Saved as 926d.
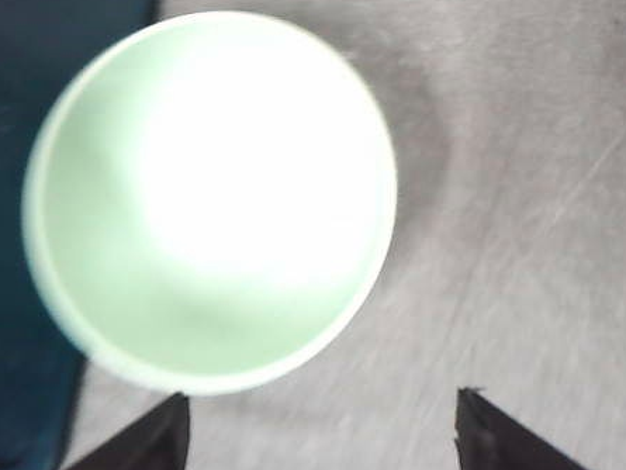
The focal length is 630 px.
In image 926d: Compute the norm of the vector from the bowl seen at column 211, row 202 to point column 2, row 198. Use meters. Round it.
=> I get 0.10m.
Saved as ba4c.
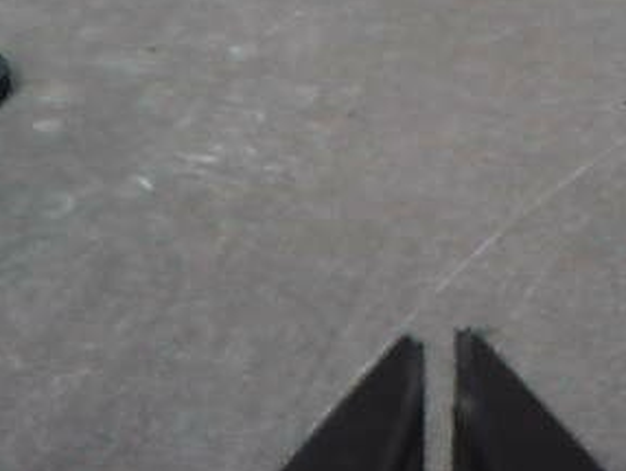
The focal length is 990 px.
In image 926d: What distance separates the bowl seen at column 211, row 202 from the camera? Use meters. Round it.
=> Approximately 0.29m.
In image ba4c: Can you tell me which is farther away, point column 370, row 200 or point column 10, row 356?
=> It would be point column 370, row 200.
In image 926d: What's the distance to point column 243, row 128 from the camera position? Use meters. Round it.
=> Depth: 0.29m.
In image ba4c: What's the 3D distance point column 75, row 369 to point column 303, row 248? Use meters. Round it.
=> Approximately 0.09m.
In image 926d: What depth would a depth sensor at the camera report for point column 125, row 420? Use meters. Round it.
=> It's roughly 0.28m from the lens.
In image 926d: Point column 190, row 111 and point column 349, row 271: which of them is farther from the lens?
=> Point column 190, row 111 is more distant.
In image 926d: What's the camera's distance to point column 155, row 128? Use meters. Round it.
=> I'd estimate 0.28m.
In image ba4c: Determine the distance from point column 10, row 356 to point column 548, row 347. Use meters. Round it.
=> About 0.16m apart.
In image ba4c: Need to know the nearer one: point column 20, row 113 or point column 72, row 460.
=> The nearer one is point column 72, row 460.
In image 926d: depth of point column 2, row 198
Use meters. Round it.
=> Approximately 0.30m.
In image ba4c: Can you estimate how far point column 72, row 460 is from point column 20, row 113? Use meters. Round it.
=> That's roughly 0.19m.
